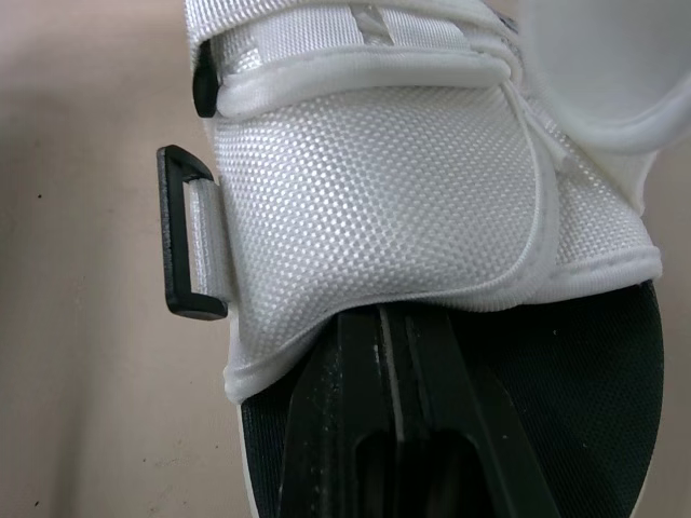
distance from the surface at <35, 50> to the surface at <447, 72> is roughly 19cm
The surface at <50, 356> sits 11cm from the camera.
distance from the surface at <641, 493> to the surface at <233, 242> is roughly 9cm
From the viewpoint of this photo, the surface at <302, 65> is 7cm away.
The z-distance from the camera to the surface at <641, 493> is 8cm.
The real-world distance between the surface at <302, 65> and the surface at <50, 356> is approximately 9cm.
